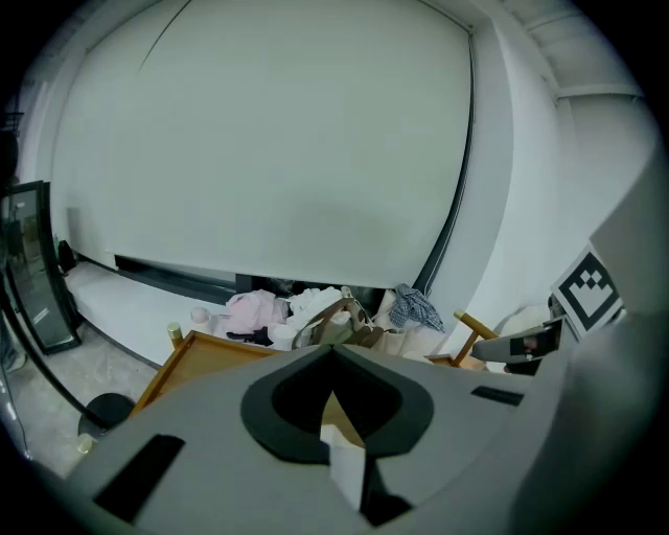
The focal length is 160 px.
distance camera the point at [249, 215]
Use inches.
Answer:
Estimated at 20.4 in.
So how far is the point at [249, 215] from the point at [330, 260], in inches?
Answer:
The distance is about 14.3 in.
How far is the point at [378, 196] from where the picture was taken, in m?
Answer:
It's 0.573 m away.
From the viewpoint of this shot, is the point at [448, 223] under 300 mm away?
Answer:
no
